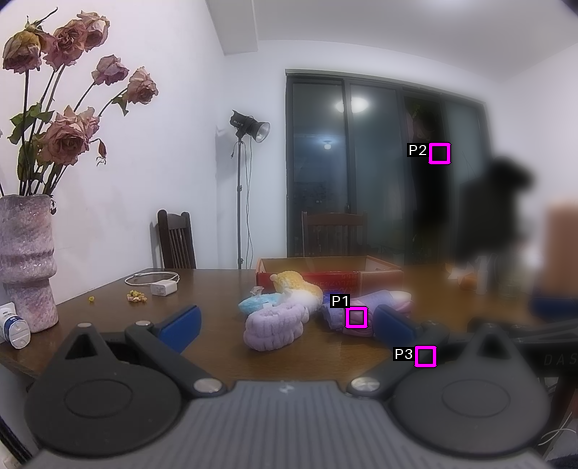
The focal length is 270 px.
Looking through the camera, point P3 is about 72 millimetres away.
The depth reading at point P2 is 2473 millimetres.
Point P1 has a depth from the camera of 380 millimetres.
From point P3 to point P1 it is 323 millimetres.
